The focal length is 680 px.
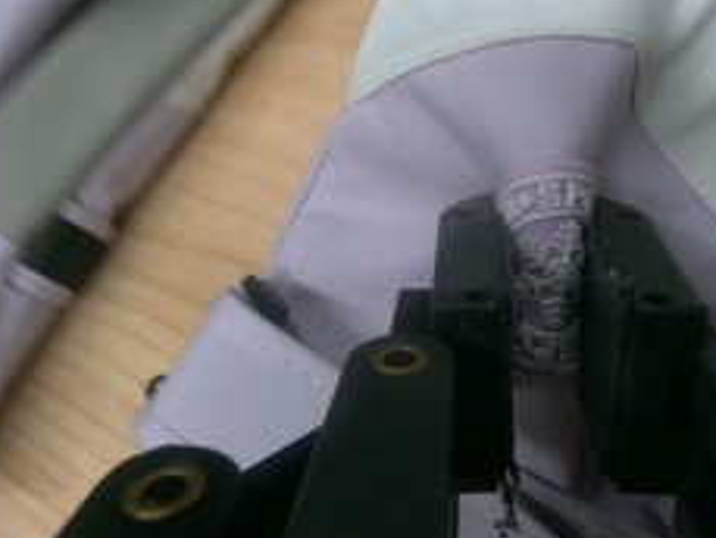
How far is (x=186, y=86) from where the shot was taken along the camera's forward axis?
20.4 cm

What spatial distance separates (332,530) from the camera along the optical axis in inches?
2.03

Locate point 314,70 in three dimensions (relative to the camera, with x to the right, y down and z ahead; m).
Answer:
(-0.013, -0.061, 0.211)

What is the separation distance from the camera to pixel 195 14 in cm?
20.5

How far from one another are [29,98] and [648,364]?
187 mm

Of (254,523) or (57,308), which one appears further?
(57,308)

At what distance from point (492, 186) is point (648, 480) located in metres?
0.049

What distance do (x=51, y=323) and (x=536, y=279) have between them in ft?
0.535

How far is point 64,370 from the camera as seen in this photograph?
0.203 metres

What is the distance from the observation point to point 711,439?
0.207 feet

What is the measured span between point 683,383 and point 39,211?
16.9 centimetres

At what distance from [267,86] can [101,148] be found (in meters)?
0.051

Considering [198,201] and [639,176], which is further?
[198,201]

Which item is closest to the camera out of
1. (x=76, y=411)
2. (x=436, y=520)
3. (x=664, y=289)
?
(x=436, y=520)

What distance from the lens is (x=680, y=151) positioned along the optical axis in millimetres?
98

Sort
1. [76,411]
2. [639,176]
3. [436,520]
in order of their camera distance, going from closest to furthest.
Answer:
1. [436,520]
2. [639,176]
3. [76,411]

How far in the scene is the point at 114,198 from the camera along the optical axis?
0.659 feet

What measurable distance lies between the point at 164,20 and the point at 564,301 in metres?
0.162

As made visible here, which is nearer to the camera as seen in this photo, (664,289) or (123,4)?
(664,289)

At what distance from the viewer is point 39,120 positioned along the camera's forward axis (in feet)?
0.649

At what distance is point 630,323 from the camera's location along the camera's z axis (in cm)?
7.1

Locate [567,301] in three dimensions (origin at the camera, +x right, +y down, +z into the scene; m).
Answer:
(0.028, 0.005, 0.089)

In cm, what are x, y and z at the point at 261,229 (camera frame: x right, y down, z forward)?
(-2.6, -1.1, 19.6)
